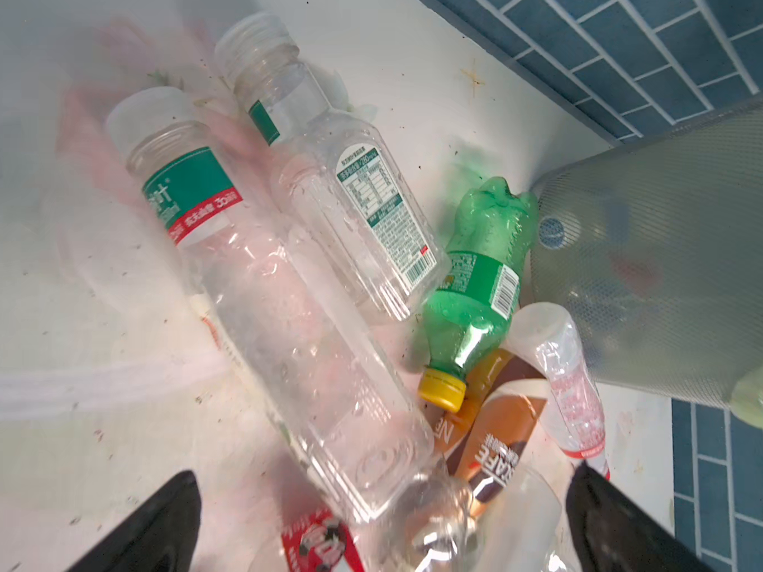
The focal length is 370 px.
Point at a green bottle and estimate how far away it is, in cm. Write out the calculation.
Position in the image: (468, 310)
Edge pixels: (437, 404), (509, 190)
Span in the image = sqrt((509 - 437)^2 + (404 - 190)^2) = 226 px
Physical span ≈ 15.5 cm
Distance from the camera = focal length * physical span / span in the image = 370 * 15.5 / 226 = 25.4 cm
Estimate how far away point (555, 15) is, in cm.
36.3
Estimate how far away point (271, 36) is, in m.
0.193
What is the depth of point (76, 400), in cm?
17.1
